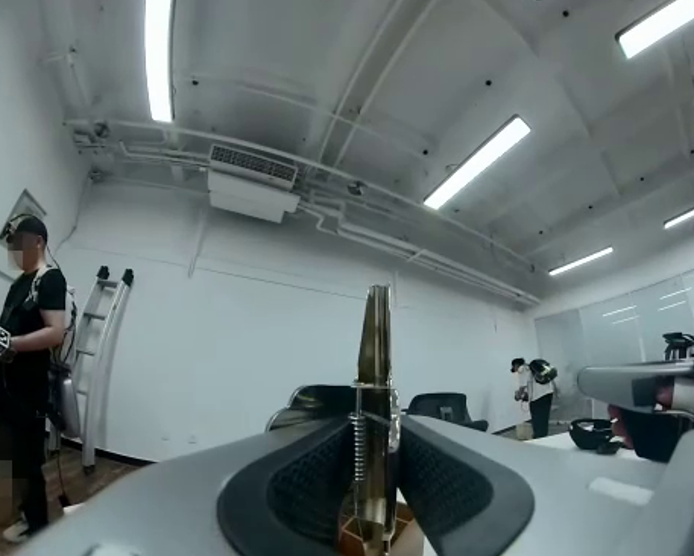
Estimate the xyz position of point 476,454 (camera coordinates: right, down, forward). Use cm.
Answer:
(4.1, 5.7, 5.4)

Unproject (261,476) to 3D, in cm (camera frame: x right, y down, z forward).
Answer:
(-2.6, 5.5, 5.0)

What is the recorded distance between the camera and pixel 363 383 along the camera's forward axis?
0.308 ft

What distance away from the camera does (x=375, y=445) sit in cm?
8.4

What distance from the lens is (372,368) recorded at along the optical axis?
0.310ft

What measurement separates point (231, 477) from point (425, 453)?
6.7cm

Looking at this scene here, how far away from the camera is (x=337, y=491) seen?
0.241ft

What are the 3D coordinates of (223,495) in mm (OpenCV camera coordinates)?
(-35, 55, 41)

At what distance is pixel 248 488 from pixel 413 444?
0.06 metres

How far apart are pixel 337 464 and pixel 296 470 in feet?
0.09

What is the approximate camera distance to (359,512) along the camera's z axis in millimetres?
75

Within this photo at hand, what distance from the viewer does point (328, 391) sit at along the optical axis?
0.10 m

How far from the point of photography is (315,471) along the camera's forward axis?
0.07 meters

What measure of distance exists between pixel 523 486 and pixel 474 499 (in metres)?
0.01

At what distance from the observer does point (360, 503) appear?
77 mm

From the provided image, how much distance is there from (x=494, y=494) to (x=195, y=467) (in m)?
0.09

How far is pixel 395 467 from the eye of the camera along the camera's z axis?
0.251ft
